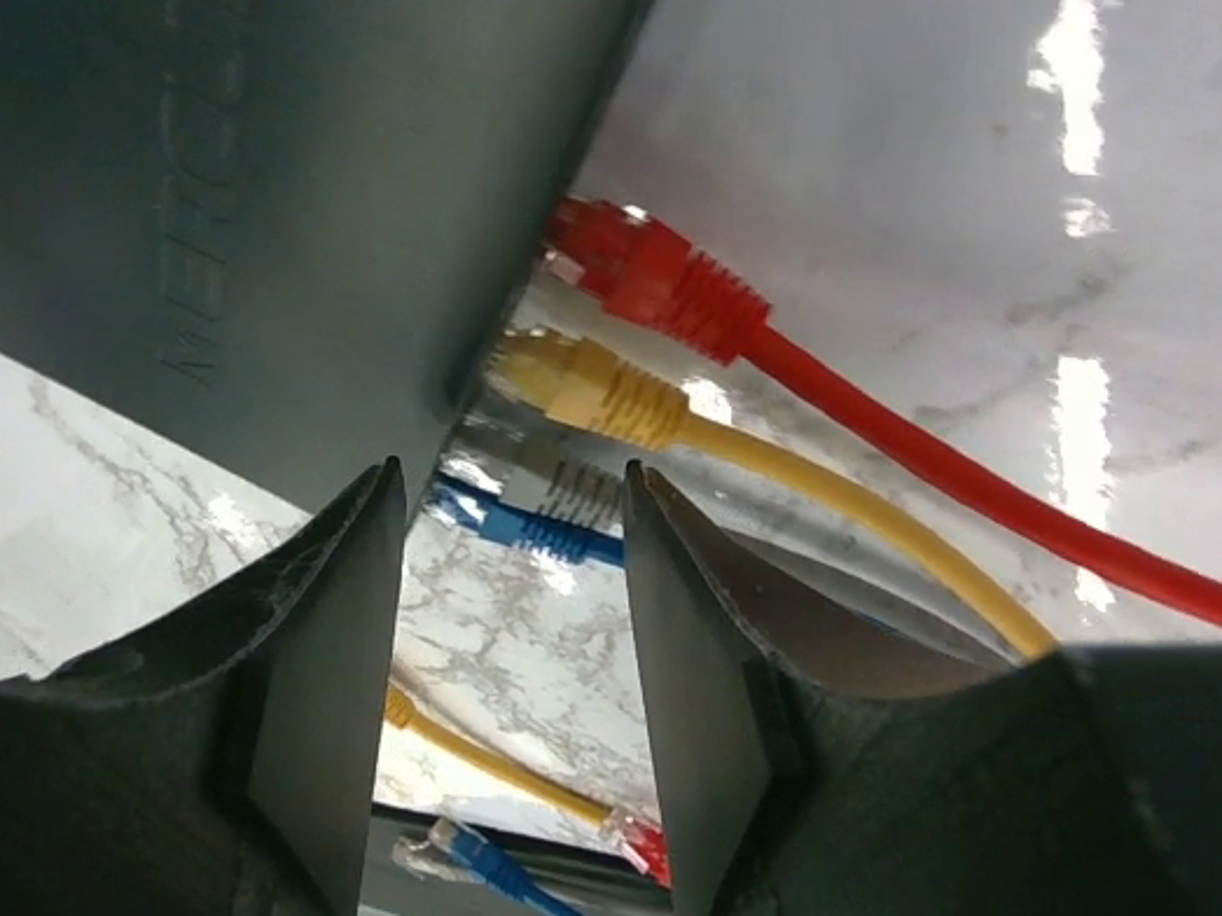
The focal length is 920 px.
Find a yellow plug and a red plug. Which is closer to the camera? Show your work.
Yellow plug: pixel (580, 384), depth: about 15.0 cm
Red plug: pixel (643, 267), depth: about 12.9 cm
Depths: 12.9 < 15.0
Closer to the camera: red plug
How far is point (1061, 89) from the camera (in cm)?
11.0
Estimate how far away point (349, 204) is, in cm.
12.8
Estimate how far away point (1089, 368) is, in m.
0.134
